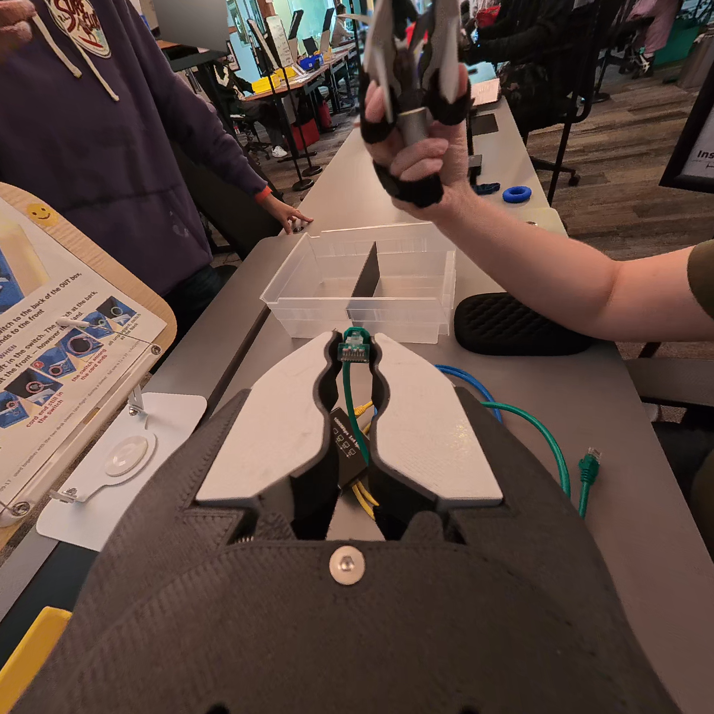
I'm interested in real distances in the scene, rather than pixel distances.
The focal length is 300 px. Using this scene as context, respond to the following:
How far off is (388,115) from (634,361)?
549 mm

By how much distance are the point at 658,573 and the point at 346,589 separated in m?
0.36

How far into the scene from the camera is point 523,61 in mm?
1561

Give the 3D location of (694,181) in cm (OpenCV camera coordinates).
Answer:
(64.7, -33.7, 57.5)

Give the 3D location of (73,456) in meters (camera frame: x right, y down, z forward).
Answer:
(-0.282, 0.098, 0.298)

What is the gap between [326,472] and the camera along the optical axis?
72 mm

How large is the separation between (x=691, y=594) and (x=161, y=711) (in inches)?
15.34

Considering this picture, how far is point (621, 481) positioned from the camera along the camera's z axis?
0.30m

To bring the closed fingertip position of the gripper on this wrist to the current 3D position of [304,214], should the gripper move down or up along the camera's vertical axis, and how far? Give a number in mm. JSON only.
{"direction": "up", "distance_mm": 472}

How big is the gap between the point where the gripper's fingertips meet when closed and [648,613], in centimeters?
33.3

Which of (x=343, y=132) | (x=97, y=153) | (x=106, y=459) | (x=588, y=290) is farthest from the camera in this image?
(x=343, y=132)

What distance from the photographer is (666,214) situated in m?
1.65

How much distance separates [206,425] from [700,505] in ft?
1.80

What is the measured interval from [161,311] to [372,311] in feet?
0.97

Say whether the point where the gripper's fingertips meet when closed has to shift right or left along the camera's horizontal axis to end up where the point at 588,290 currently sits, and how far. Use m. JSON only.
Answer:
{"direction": "right", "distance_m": 0.293}

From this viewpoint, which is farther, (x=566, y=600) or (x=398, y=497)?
(x=398, y=497)

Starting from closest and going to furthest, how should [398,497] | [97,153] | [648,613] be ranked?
[398,497] < [648,613] < [97,153]

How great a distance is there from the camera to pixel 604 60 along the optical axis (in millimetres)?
3241

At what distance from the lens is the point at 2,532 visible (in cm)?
26.0

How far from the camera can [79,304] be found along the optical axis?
34.2cm

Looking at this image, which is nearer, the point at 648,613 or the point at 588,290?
the point at 648,613

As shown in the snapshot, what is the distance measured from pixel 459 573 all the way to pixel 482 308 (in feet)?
1.58

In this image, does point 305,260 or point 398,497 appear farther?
point 305,260

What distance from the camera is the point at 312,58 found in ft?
13.23

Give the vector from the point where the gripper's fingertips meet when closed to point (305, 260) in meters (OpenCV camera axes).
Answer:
(-0.103, -0.185, 0.457)

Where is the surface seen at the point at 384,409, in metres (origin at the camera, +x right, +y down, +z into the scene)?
(0.008, 0.015, 0.087)

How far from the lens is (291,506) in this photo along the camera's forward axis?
0.07 m
